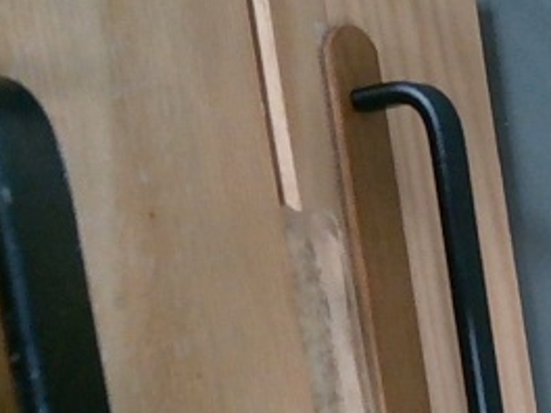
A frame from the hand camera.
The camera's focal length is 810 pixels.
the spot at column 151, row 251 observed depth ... 187 mm
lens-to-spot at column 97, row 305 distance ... 173 mm
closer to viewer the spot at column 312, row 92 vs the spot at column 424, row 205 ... The spot at column 312, row 92
